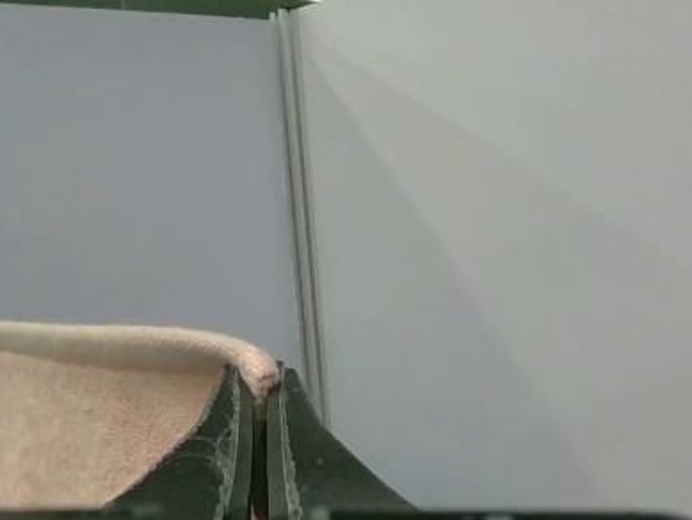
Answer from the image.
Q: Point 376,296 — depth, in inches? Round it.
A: Estimated at 42 in.
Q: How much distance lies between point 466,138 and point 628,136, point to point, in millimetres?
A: Best guess: 203 mm.
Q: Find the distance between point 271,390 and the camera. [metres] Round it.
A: Approximately 0.13 m.
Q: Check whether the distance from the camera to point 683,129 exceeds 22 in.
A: Yes
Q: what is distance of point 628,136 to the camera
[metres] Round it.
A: Approximately 0.76 m.
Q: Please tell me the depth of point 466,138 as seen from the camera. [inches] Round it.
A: Around 36 in.
